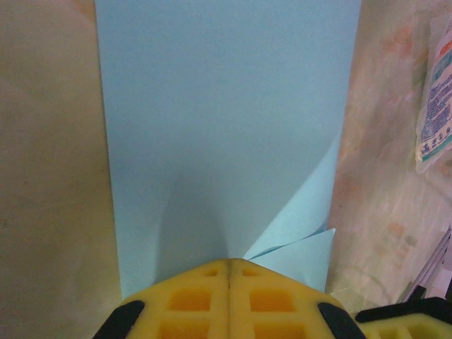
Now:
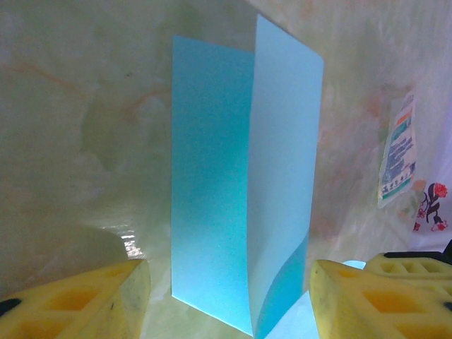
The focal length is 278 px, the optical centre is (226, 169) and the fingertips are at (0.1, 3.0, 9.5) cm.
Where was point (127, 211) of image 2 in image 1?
out of view
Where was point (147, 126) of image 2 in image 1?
out of view
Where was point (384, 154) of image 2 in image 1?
[422, 101]
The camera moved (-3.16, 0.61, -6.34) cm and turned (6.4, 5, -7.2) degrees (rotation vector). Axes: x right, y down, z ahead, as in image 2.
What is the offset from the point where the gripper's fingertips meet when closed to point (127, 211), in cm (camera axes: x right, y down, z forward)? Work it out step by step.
In image 1: out of view, so can't triangulate
Estimated depth ≈ 9.2 cm
Right of the camera = (x − centre x) × depth ÷ focal length = (127 − 226) × 9.2 ÷ 278 = -3.3 cm
Down from the camera = (y − centre y) × depth ÷ focal length = (211 − 169) × 9.2 ÷ 278 = 1.4 cm
Offset = (right, down, depth) − fingertips = (-3.3, 1.4, 9.2) − (0.1, 3.0, 9.5) = (-3.4, -1.6, -0.3) cm
Would closing now pinch that exact spot? maybe
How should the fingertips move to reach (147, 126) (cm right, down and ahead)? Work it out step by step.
In image 1: out of view, so can't triangulate
Estimated depth ≈ 9.1 cm
Right of the camera = (x − centre x) × depth ÷ focal length = (147 − 226) × 9.1 ÷ 278 = -2.6 cm
Down from the camera = (y − centre y) × depth ÷ focal length = (126 − 169) × 9.1 ÷ 278 = -1.4 cm
Offset = (right, down, depth) − fingertips = (-2.6, -1.4, 9.1) − (0.1, 3.0, 9.5) = (-2.7, -4.4, -0.4) cm
Would closing now pinch that exact spot? no
